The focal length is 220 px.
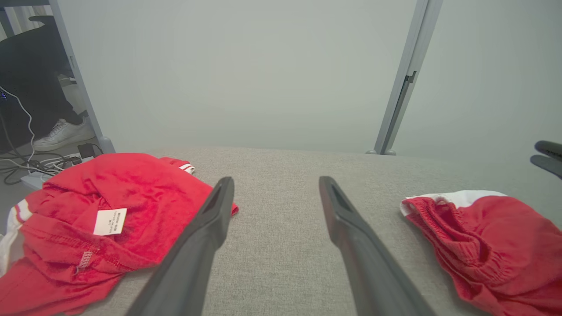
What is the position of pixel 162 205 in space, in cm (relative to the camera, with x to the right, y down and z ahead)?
(-13.5, 4.3, 24.3)

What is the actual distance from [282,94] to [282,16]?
201mm

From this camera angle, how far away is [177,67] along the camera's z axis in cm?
62.6

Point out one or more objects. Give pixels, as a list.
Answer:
- shorts (491, 241)

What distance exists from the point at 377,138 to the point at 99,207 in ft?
2.453

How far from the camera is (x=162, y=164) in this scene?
28.7 cm

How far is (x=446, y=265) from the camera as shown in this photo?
204 millimetres

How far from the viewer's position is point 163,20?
564 millimetres

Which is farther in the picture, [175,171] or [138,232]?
[175,171]

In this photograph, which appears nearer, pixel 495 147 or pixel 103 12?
pixel 103 12

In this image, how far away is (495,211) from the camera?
0.798ft

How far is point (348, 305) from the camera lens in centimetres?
18.7

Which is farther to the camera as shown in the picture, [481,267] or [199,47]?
[199,47]

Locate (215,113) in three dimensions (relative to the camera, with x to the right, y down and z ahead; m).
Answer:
(-0.214, -0.177, 0.698)

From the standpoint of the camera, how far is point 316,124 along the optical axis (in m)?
0.713

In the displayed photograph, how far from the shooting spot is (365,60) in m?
0.613

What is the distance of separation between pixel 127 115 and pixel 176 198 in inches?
24.73

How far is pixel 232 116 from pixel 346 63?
0.381 m
